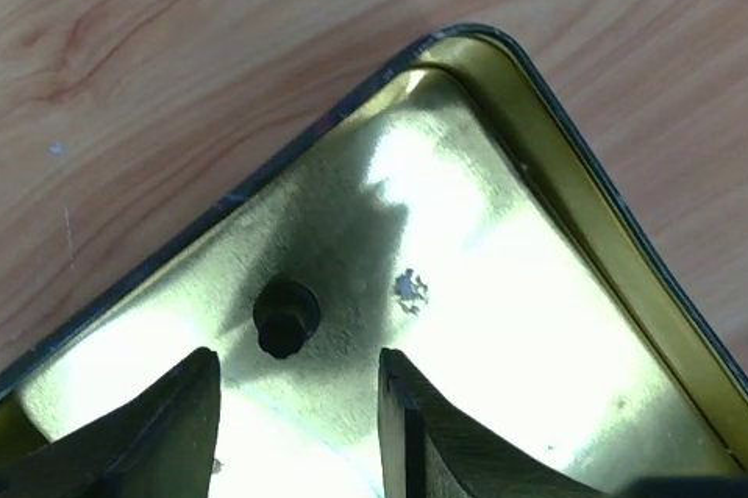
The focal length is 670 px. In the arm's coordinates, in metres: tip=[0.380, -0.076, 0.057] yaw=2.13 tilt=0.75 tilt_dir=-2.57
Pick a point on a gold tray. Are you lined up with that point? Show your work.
Gold tray: at (434, 213)
Where the gripper would land, going straight down: (300, 355)
Error right in the picture ≈ 0.035 m
Error up in the picture ≈ 0.033 m
Picture right, in the arm's axes = (cos(yaw), sin(yaw)) = (cos(2.13), sin(2.13)) = (-0.531, 0.848)
Picture up, in the arm's axes = (-sin(yaw), cos(yaw)) = (-0.848, -0.531)
Move = error right × picture right + error up × picture up = 0.035 × (-0.531, 0.848) + 0.033 × (-0.848, -0.531) = (-0.047, 0.012) m
Goal = tip + move = (0.380, -0.076) + (-0.047, 0.012) = (0.333, -0.064) m
Length of the move = √((-0.047)² + 0.012²) = 0.049 m
Lined up (within 0.02 m)? 0.049 ≥ 0.02, so no
